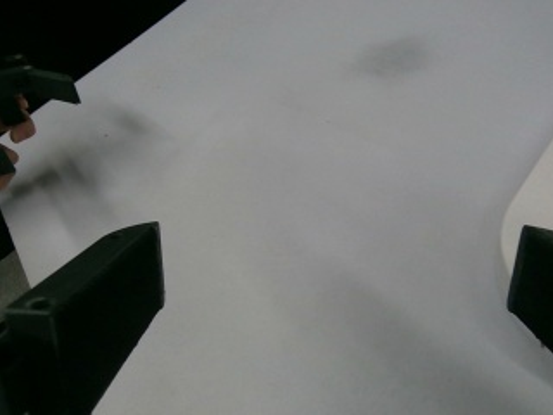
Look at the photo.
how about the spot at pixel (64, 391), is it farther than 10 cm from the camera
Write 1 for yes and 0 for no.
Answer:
0
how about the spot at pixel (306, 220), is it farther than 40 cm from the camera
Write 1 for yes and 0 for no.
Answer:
0
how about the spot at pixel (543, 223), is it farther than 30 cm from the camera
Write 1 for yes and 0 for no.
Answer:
0
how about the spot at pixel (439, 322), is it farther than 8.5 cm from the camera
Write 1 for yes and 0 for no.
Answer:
1
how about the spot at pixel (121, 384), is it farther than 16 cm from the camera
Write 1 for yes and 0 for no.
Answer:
1
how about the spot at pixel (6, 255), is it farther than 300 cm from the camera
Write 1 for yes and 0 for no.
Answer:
0
